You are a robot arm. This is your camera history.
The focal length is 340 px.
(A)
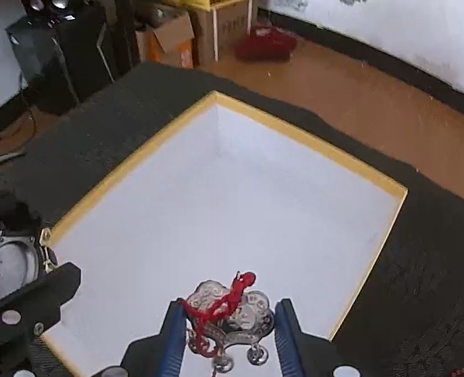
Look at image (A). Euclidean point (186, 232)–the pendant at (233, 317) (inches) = 11.0
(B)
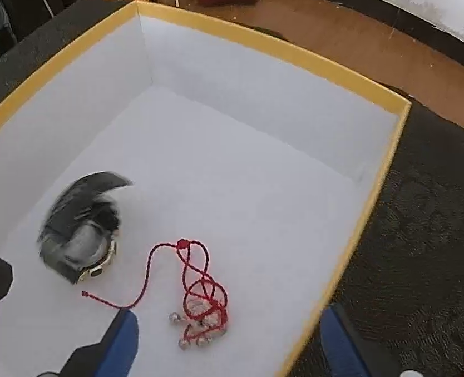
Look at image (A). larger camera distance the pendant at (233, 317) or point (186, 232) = point (186, 232)
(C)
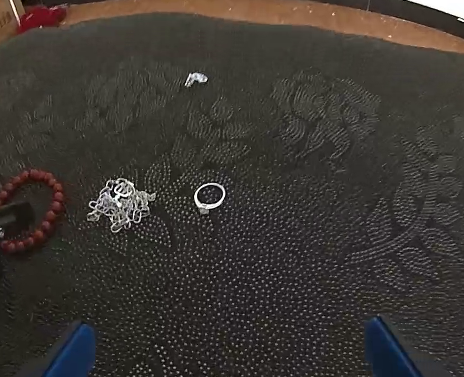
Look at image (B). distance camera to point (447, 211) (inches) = 11.1
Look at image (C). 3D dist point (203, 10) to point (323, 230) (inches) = 51.9
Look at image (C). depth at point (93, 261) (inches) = 7.3
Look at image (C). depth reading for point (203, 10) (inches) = 49.6
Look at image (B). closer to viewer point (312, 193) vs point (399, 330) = point (399, 330)
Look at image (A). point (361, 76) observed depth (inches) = 56.0
